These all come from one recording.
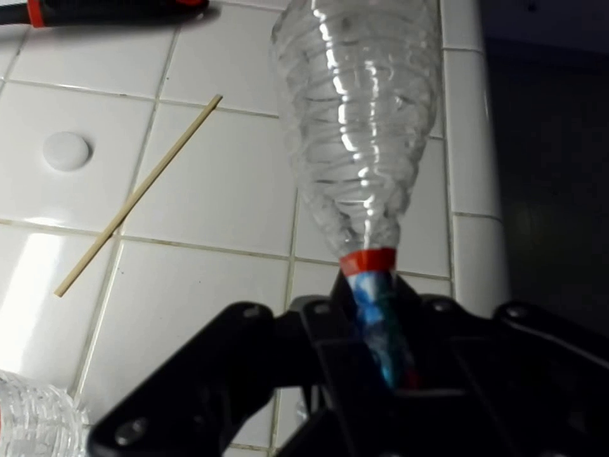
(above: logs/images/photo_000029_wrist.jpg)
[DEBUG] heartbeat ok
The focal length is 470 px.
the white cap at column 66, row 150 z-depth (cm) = 32
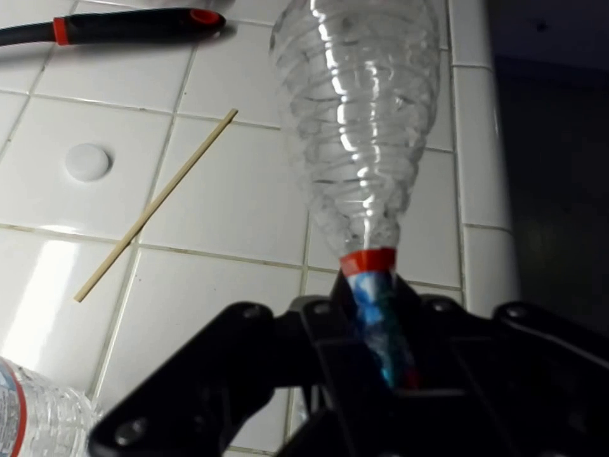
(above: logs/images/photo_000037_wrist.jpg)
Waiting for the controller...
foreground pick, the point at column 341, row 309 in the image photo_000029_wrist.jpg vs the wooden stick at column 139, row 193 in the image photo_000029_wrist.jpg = point at column 341, row 309 in the image photo_000029_wrist.jpg
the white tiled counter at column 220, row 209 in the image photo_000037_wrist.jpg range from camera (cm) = 33
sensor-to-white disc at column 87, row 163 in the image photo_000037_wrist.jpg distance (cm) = 34
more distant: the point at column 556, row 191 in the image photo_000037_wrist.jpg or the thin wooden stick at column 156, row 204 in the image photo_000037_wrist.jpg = point at column 556, row 191 in the image photo_000037_wrist.jpg
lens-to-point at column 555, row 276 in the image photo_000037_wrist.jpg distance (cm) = 132
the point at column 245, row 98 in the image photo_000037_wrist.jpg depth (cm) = 38
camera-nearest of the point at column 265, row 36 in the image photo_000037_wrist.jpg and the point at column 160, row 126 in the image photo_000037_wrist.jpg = point at column 160, row 126 in the image photo_000037_wrist.jpg
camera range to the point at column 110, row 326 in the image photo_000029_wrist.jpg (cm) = 27
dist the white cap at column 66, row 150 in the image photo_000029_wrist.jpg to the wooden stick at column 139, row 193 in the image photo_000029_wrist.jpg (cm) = 6
